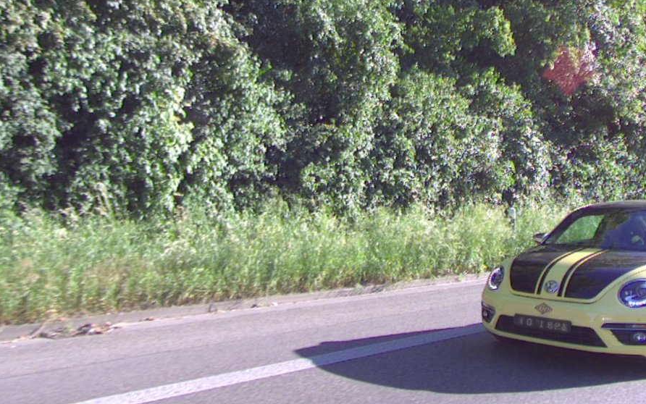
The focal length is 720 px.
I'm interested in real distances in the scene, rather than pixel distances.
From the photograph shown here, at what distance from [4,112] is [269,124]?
208 inches

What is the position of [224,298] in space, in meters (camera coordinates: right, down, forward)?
(-1.35, 1.27, 9.71)

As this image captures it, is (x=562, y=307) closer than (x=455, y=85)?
Yes

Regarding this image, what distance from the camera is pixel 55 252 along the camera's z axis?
879cm

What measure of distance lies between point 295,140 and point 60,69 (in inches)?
227

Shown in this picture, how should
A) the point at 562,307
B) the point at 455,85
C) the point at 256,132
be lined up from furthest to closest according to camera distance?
the point at 455,85
the point at 256,132
the point at 562,307

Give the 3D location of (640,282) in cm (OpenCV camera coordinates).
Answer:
(276, 67, 660)

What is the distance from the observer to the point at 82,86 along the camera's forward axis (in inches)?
443

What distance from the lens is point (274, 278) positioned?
10207 mm

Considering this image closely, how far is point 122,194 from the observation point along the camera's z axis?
12003mm

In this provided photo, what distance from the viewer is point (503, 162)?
64.4ft

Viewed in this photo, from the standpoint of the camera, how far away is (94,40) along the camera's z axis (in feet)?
38.6

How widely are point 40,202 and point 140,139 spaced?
1.98 meters

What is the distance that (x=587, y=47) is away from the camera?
2376cm

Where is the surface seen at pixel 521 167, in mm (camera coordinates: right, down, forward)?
(5468, -930, 20574)

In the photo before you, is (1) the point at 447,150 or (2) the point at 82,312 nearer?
(2) the point at 82,312

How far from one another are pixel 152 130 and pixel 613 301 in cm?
815

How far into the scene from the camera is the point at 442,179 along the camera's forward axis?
18.4 metres

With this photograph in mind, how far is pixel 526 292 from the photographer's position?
7.13 meters

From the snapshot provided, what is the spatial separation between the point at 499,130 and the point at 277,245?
33.2 feet

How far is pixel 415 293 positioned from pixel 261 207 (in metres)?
4.44

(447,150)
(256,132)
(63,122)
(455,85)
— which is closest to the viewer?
(63,122)

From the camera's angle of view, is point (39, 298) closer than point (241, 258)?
Yes
